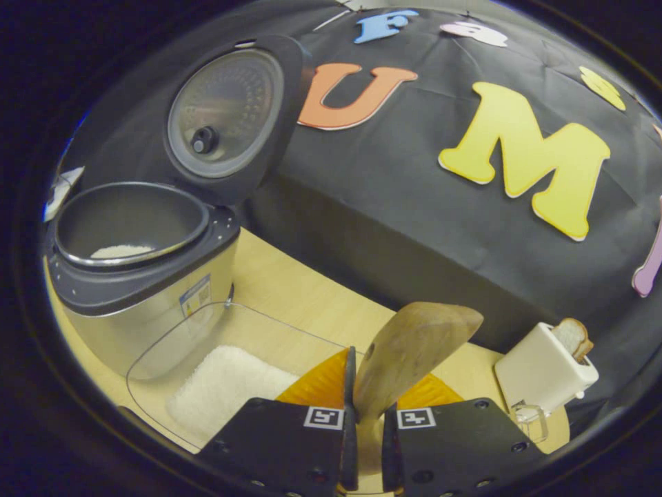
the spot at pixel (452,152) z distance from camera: 36.6 cm
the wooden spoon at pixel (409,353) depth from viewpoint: 6.8 cm
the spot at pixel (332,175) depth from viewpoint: 48.2 cm
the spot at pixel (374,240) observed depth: 47.2 cm
